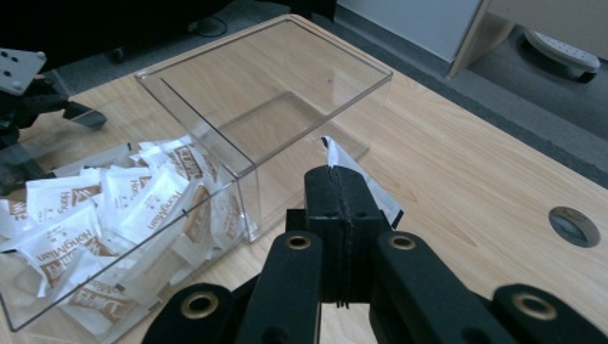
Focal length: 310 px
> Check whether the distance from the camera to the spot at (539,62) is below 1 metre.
nope
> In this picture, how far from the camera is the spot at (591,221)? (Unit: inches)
~13.4 inches
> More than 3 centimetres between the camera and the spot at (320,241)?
yep
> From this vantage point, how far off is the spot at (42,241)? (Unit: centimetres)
~21.8 centimetres
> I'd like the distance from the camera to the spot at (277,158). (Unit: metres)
~0.240 metres
